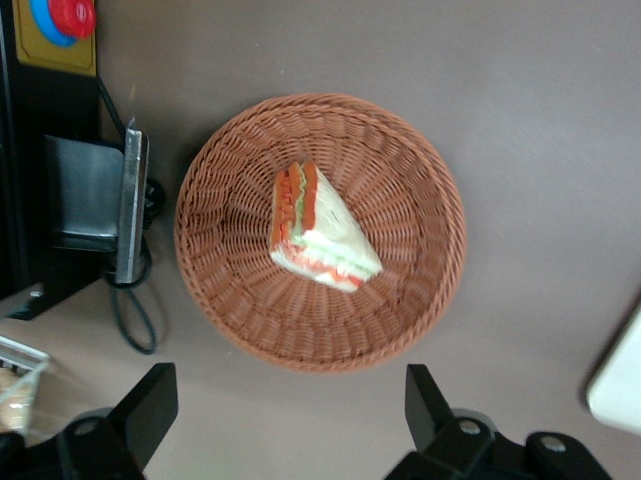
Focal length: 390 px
Input: To centre the basket seen at 421,200 in the frame, would a right or left pan of the camera help?
A: right
B: left
Output: A
Input: Pushing it away from the image centre, which direction does the basket seen at 421,200 go: right or left?
A: left
B: right
Output: B
